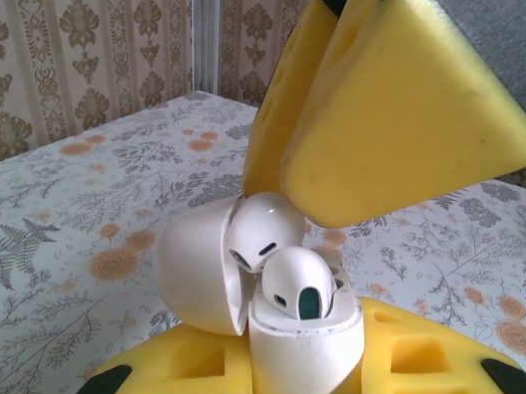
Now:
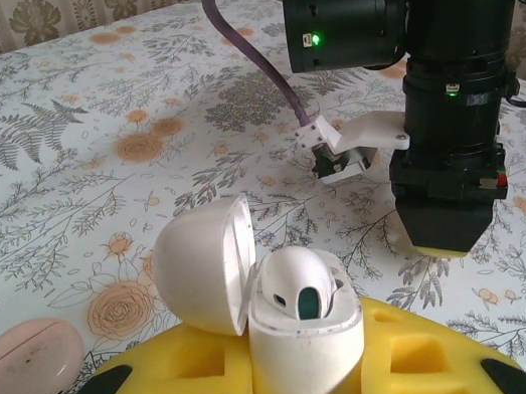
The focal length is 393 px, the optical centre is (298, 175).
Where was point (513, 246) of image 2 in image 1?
hidden
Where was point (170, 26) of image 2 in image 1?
[139, 133]
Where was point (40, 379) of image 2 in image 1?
out of view
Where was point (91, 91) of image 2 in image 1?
[62, 207]
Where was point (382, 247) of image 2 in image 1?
hidden
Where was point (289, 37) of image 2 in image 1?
moved
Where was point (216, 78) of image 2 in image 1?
[185, 186]
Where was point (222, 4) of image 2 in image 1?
[187, 108]
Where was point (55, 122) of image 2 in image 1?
[27, 242]
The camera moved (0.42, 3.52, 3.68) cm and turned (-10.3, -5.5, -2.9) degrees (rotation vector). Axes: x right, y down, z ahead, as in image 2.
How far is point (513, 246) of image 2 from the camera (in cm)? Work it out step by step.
Match in image 1: hidden, so can't triangulate
Estimated depth ≈ 33.0 cm
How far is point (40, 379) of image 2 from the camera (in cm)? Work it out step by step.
Match in image 1: out of view, so can't triangulate
Estimated depth ≈ 19.8 cm
